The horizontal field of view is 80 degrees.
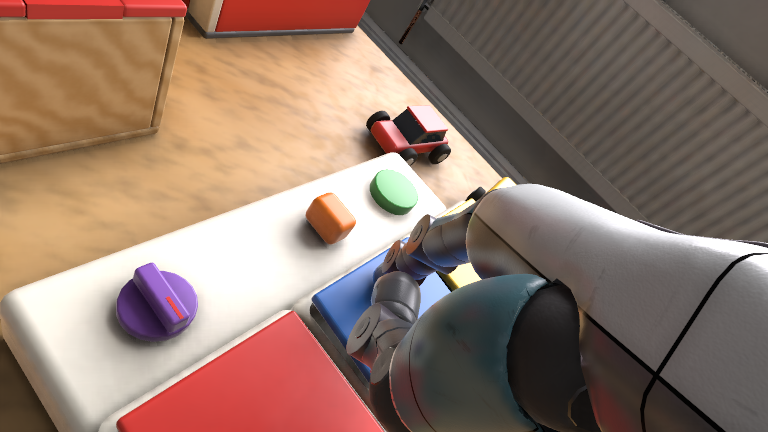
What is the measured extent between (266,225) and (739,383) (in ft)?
0.851

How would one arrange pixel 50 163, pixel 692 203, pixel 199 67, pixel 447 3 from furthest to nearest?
pixel 447 3 → pixel 692 203 → pixel 199 67 → pixel 50 163

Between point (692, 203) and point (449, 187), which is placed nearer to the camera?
point (449, 187)

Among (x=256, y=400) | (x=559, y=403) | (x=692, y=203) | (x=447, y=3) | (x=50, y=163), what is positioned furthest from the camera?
(x=447, y=3)

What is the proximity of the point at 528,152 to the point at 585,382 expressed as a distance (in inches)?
57.76

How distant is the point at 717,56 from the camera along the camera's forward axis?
1026mm

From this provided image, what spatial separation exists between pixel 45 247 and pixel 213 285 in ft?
0.326

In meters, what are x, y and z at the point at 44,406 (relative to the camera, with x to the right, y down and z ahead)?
(-0.153, 0.086, 0.206)

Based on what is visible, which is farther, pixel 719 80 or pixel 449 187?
pixel 719 80

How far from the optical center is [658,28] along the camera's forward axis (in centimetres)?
107.4

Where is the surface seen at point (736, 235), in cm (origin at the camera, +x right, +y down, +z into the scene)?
(86.1, 4.8, 111.3)

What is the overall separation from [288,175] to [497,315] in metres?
0.309

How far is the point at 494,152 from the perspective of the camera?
5.015ft

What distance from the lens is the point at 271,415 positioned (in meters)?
0.195

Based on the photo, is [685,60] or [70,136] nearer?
[70,136]

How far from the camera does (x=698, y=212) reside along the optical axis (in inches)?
45.30

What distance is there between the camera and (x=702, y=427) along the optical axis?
6.1 cm

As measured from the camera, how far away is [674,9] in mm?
1126

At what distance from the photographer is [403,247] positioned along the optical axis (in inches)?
8.82

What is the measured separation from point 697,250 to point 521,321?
34mm

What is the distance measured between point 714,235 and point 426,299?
46.64 inches

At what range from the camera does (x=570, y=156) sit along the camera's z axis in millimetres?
1291

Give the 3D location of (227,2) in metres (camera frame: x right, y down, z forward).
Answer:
(-0.144, -0.196, 0.418)
